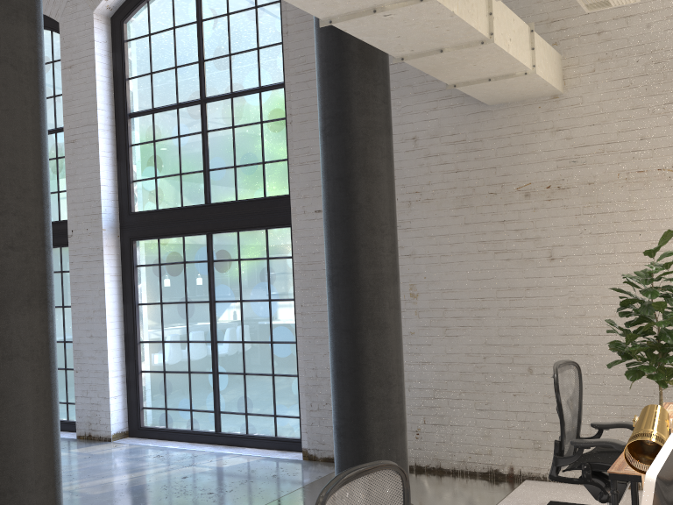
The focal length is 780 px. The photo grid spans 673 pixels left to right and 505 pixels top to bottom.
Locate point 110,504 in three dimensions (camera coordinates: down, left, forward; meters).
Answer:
(1.96, 1.75, 5.97)

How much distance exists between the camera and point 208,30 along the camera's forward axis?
322 inches

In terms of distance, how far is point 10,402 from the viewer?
8.84ft

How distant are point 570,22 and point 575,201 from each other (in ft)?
4.49

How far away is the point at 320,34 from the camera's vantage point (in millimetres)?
5496

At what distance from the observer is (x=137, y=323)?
28.3ft

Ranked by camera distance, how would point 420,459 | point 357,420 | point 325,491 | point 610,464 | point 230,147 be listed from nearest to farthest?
point 325,491 → point 610,464 → point 357,420 → point 420,459 → point 230,147

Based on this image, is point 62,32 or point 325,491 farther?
point 62,32

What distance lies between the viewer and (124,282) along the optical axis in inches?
342

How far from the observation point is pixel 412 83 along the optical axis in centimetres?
667

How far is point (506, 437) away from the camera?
6243 mm

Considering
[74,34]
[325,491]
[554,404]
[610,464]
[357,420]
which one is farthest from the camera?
[74,34]

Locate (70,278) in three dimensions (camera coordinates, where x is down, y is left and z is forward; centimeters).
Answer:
(29, 302, 875)

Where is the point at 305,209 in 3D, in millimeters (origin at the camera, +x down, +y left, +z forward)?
(-393, 289, 7198)

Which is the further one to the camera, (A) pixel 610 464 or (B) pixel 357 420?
(B) pixel 357 420

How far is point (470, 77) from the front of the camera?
5378 millimetres

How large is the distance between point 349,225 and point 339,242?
0.14 m

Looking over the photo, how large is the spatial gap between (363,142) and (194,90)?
11.5ft

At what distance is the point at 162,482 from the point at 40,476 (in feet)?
13.1

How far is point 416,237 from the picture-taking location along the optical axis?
664 cm

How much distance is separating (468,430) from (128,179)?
4682 mm

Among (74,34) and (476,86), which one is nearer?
(476,86)

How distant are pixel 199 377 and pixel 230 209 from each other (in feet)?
5.99
